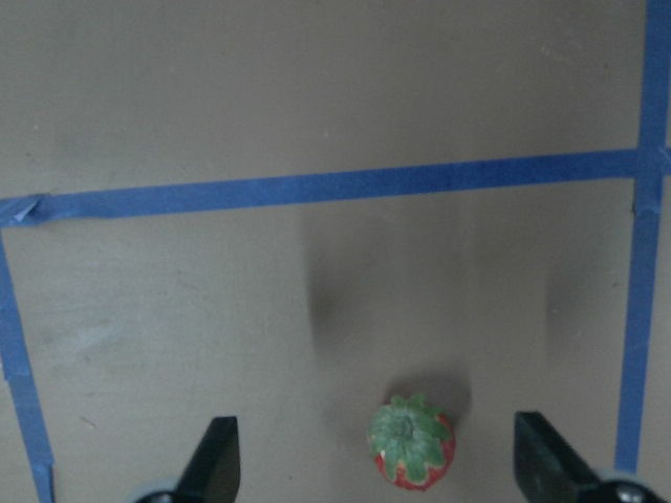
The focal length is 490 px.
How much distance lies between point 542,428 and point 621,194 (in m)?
0.09

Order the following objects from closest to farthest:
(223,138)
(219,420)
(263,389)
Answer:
(219,420) < (223,138) < (263,389)

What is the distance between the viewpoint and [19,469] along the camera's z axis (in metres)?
0.19

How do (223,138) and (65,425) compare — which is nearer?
(223,138)

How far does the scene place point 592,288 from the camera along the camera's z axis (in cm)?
18.1

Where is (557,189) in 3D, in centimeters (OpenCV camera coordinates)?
(7.8, -2.3, 17.2)

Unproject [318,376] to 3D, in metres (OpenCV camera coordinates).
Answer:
(-0.007, 0.048, 0.188)

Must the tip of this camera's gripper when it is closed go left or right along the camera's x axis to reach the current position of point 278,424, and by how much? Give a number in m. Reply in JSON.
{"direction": "left", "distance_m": 0.035}

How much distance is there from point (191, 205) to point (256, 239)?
0.03 metres

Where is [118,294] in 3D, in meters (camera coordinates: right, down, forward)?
(-0.080, 0.015, 0.178)

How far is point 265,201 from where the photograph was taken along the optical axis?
171mm

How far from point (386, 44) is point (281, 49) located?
34 millimetres

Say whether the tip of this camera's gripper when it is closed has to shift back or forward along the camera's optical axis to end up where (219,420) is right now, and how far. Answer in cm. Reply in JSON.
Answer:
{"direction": "back", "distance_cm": 1.8}

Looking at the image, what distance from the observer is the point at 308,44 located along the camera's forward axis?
0.521ft

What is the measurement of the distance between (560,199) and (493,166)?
0.03 m

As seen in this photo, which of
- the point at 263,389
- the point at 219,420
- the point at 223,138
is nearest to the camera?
the point at 219,420

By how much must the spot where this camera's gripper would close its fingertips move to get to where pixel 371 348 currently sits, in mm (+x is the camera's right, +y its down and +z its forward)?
(1, -22, 25)

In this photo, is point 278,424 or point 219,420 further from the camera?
point 278,424

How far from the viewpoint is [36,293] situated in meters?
0.18

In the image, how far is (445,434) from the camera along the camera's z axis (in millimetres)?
172

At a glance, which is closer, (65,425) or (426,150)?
(426,150)

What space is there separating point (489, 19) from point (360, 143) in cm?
5.7

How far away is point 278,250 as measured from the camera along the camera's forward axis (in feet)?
0.57

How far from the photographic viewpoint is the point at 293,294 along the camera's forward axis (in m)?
0.18

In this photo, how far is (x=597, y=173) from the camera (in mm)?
171

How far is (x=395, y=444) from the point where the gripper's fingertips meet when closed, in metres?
0.01
